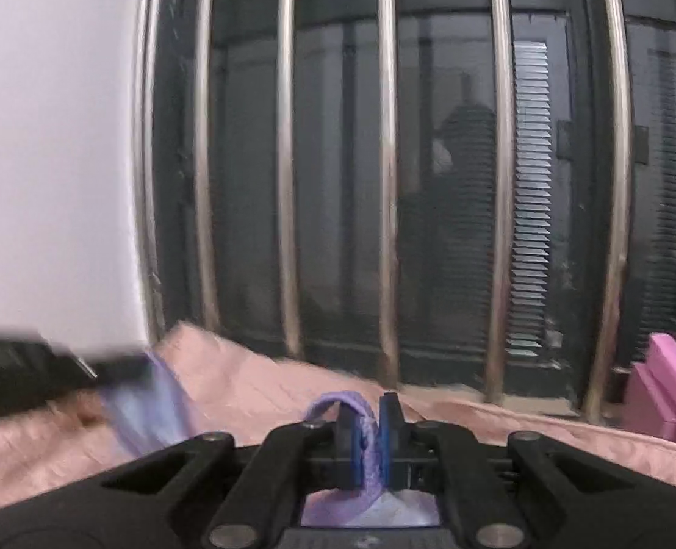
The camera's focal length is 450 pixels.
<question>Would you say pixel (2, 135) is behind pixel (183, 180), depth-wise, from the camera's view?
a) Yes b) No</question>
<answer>b) No</answer>
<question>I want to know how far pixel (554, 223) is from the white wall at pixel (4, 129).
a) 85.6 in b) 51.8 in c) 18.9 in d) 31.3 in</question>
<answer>d) 31.3 in</answer>
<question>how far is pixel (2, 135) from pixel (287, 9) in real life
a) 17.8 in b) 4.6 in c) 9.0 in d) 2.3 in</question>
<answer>a) 17.8 in</answer>
